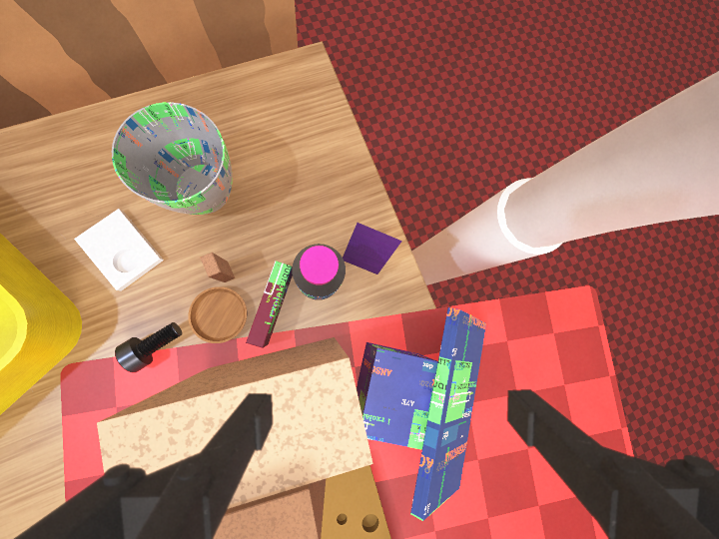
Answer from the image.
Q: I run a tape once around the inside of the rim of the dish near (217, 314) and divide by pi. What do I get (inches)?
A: 2 inches
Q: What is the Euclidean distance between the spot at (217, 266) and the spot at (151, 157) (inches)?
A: 5 inches
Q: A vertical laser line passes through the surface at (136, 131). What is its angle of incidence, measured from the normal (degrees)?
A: 86°
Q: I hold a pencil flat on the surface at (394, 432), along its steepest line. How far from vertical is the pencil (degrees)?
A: 90°
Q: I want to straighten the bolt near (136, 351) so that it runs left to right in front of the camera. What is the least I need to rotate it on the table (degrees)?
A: 34°
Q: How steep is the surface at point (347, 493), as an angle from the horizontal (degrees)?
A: 0°
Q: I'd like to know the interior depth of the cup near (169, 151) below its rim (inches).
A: 3 inches
